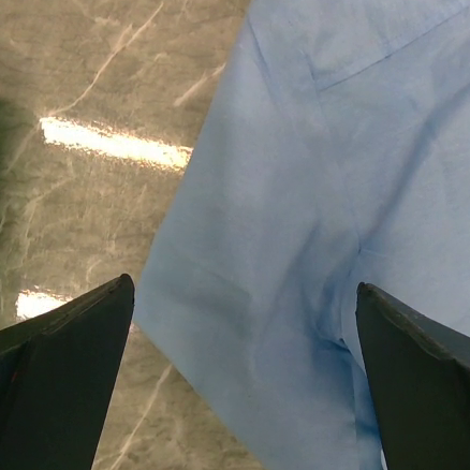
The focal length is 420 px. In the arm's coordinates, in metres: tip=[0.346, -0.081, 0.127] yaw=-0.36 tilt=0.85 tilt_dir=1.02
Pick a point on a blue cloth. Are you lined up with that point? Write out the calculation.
Blue cloth: at (404, 135)
Going straight down, the gripper lands at: (212, 258)
Gap right in the image: about 0.124 m
Gap up in the image: about 0.081 m
Image right, in the arm's axes = (cos(yaw), sin(yaw)) = (cos(-0.36), sin(-0.36)) = (0.936, -0.352)
Image up, in the arm's axes = (-sin(yaw), cos(yaw)) = (0.352, 0.936)
Move = gap right * image right + gap up * image up = 0.124 * (0.936, -0.352) + 0.081 * (0.352, 0.936) = (0.145, 0.032) m
New position = tip + move = (0.346, -0.081) + (0.145, 0.032) = (0.491, -0.049) m
Length of the move = sqrt(0.145^2 + 0.032^2) = 0.148 m
Lined up (within 0.02 m)? 0.148 >= 0.02, so no
